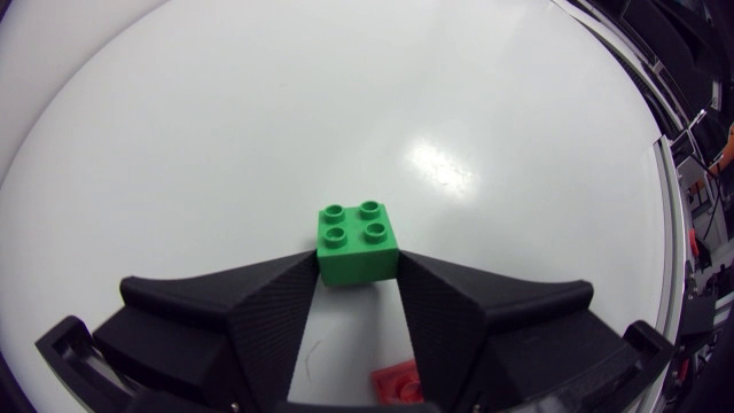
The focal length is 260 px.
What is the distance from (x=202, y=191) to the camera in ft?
0.450

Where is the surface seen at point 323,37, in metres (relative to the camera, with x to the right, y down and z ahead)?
(-0.028, -0.137, 0.211)

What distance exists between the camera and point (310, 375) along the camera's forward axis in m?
0.099

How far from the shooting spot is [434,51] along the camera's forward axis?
0.703 feet

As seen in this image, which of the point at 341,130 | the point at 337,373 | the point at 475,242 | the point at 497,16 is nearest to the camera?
the point at 337,373

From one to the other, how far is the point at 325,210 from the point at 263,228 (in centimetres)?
4.3

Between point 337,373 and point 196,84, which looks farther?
point 196,84

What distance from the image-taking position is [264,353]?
48mm

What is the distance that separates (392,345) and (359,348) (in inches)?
0.64

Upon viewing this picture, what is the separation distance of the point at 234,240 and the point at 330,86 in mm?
124

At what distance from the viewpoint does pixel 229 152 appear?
0.151 m

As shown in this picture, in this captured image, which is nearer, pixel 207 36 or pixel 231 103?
pixel 231 103

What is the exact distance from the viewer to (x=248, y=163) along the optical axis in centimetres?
14.8

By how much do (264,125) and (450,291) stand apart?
0.150 m

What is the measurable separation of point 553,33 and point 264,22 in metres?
0.488

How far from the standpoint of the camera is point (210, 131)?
0.157 m

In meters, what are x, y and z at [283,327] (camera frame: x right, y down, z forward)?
(-0.019, 0.038, 0.062)

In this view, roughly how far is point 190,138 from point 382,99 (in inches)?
5.46

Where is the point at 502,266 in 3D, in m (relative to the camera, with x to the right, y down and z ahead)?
(0.086, 0.046, 0.129)

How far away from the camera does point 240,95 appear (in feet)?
0.566

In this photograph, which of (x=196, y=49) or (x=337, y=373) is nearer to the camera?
(x=337, y=373)

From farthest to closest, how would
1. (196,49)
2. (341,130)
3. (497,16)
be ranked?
(497,16) > (196,49) > (341,130)

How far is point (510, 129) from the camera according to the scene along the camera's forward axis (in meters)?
0.177
